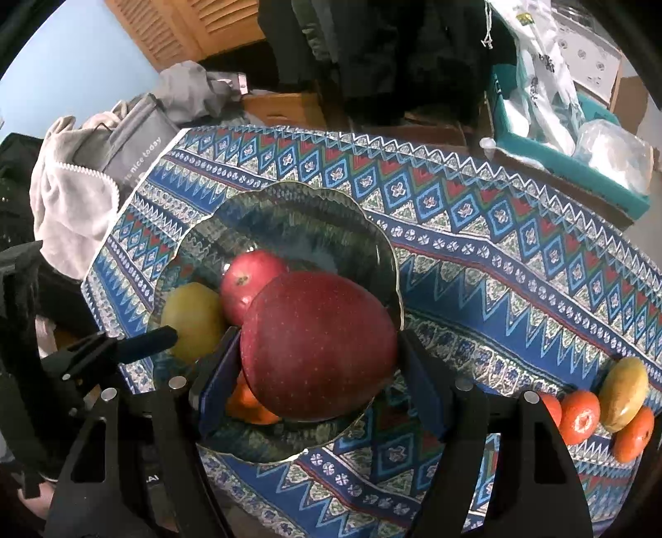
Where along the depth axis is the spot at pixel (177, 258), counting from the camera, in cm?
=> 25.2
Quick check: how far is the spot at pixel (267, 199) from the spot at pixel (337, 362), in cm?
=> 22.8
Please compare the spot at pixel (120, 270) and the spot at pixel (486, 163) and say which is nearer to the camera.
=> spot at pixel (486, 163)
